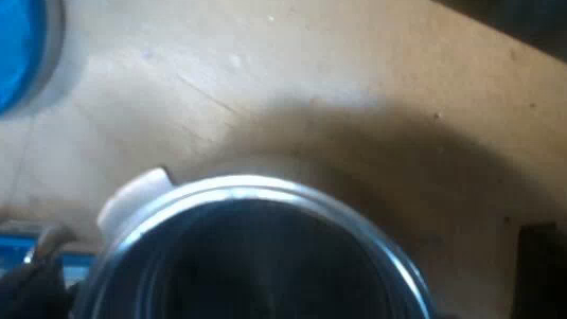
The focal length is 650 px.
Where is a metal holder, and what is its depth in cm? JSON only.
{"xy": [257, 291], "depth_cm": 12.5}
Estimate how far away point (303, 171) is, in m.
0.132
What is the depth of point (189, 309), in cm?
12.3
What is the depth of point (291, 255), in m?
0.123
